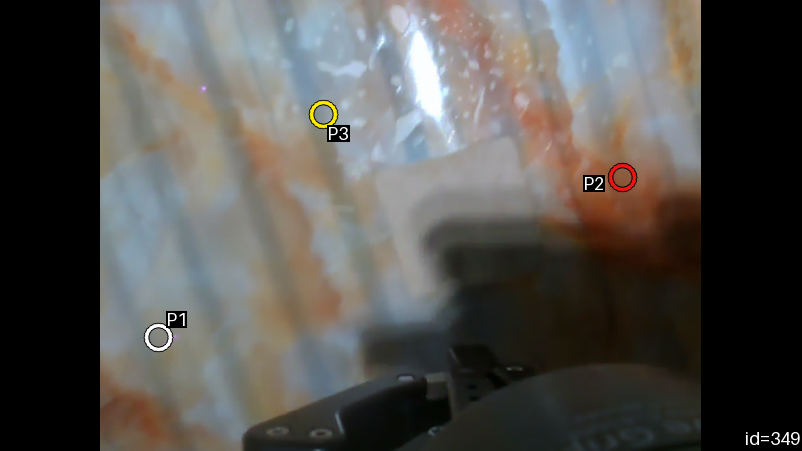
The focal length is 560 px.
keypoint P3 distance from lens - 290 mm
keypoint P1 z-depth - 313 mm
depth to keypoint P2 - 286 mm
